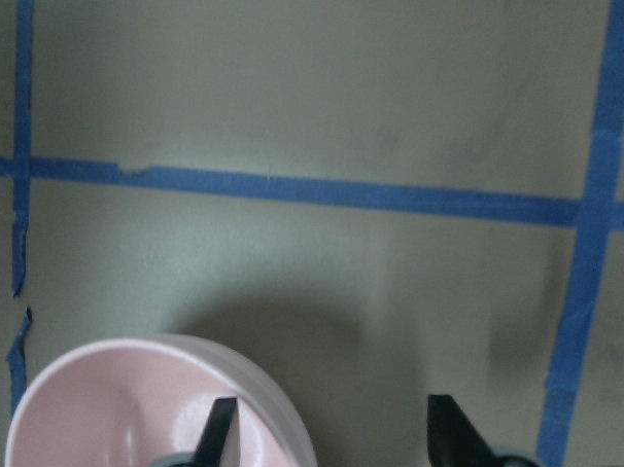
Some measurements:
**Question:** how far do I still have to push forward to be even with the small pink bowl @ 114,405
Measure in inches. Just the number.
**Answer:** 1.9

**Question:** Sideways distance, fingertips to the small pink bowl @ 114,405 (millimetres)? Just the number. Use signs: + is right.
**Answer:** -92

